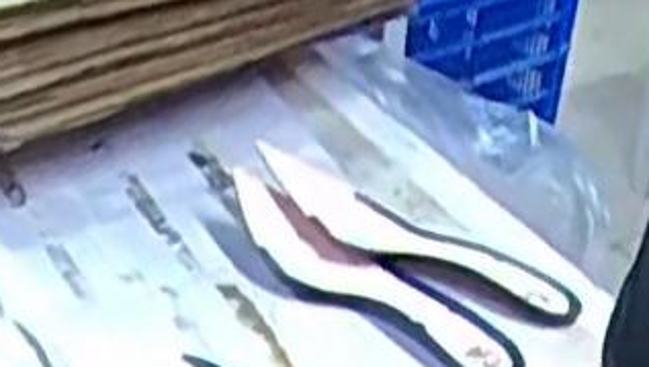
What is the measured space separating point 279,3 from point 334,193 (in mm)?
159

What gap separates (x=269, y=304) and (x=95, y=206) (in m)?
0.180

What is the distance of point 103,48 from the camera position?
1.019 metres

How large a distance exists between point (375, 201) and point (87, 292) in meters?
0.229

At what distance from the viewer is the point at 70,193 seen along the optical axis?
104.6cm

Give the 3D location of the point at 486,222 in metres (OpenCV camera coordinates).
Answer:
(0.119, 0.029, 1.050)

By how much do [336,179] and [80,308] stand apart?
0.236 m

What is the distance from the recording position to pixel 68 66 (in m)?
1.010

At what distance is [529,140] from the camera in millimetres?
1610

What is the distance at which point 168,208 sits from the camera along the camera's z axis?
3.494 ft

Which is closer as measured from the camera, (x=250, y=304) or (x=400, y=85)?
(x=250, y=304)

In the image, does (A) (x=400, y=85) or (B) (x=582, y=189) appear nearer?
(A) (x=400, y=85)

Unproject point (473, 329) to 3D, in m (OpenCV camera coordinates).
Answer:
(0.097, 0.094, 0.924)

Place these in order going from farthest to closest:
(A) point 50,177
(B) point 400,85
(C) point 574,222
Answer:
(C) point 574,222
(B) point 400,85
(A) point 50,177

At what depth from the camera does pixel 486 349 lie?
0.915 m

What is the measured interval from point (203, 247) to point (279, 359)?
0.144 m

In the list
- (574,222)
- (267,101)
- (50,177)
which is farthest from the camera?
(574,222)

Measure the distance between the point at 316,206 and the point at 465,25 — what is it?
2.839ft

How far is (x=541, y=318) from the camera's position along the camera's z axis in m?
0.953

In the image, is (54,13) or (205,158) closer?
(54,13)

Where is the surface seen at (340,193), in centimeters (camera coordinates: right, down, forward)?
(1.2, 0.8, 105.1)

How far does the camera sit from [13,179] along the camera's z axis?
1.039 m

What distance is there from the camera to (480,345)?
3.006 ft
